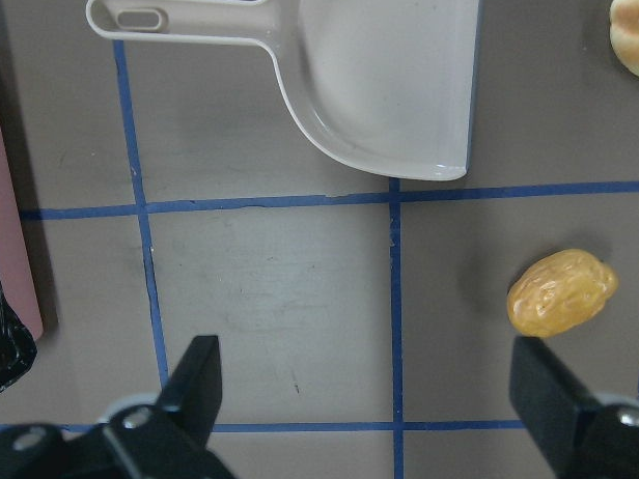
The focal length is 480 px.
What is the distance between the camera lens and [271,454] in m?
0.477

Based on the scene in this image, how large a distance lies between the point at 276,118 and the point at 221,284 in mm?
162

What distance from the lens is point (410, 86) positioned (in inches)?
16.51

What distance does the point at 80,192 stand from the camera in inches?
17.63

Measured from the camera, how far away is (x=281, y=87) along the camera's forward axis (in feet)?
1.341

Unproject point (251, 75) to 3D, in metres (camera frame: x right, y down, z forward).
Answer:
(-0.060, -0.146, 0.426)

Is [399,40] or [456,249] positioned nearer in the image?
[399,40]

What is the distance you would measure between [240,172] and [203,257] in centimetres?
8.7

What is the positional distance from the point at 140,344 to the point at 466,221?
1.093ft

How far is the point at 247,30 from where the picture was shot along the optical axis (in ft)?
1.292

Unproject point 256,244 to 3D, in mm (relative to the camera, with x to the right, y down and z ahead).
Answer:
(-58, 4, 448)

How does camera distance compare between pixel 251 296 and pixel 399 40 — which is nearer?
pixel 399 40

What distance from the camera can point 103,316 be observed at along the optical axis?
1.535 feet

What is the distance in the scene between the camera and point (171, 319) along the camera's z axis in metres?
0.465

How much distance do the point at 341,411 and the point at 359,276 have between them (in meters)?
0.138

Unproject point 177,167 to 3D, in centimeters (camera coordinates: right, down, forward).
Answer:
(-12.8, -6.5, 43.8)

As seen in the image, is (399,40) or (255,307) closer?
(399,40)

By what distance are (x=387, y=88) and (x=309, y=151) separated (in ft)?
0.289

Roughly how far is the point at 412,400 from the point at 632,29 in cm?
37.7

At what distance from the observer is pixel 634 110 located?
41.9cm

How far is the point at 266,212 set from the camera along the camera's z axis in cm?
44.3
